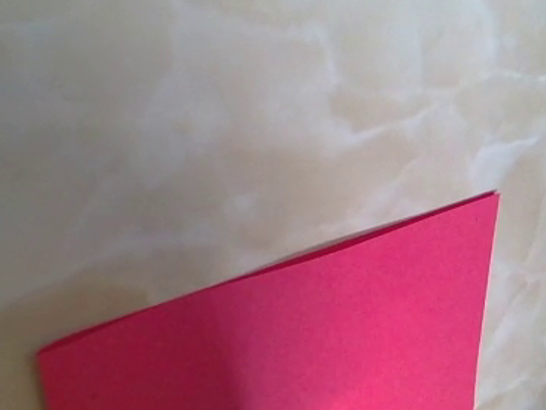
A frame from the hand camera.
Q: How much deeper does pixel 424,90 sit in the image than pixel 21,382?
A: 0.035 meters
